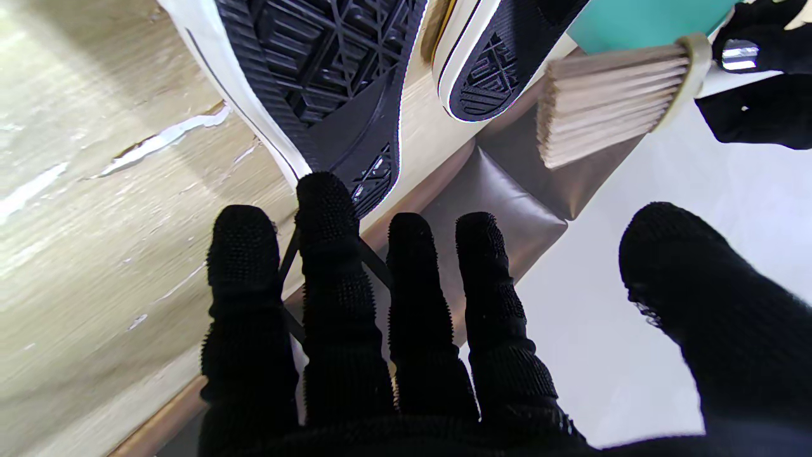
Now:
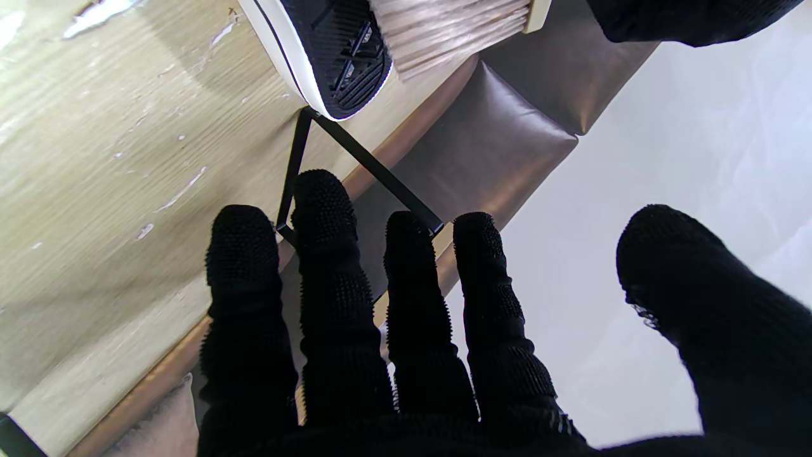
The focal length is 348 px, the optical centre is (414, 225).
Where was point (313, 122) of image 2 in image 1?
hidden
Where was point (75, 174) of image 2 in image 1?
[83, 281]
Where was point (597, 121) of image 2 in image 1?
[586, 207]
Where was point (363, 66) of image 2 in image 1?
[371, 185]
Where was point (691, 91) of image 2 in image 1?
[670, 185]
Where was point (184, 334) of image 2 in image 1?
[154, 412]
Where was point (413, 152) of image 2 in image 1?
hidden
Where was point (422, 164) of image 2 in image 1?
hidden
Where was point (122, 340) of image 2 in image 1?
[91, 424]
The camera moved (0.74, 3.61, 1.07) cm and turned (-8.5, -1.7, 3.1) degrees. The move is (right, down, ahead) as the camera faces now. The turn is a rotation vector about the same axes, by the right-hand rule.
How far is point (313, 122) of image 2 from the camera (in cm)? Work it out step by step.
Match in image 1: hidden, so can't triangulate
Estimated depth ≈ 31.0 cm
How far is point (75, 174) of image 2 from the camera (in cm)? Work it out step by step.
Match in image 1: (83, 281)
Lens distortion: small
Corrected for the turn = (83, 281) rotated by (8.5, 1.7, -3.1) degrees = (109, 245)
Parallax in y = 245 − 174 = 71 px
Pixels from centre = 245 − 225 = 20 px
Depth = (focal length × move down − pixels from centre × move ahead) ÷ parallax = (348 × 3.61 − 20 × 1.07) ÷ 71 = (1256.28 − 21.4) ÷ 71 = 1234.88 ÷ 71 = 17.4 cm
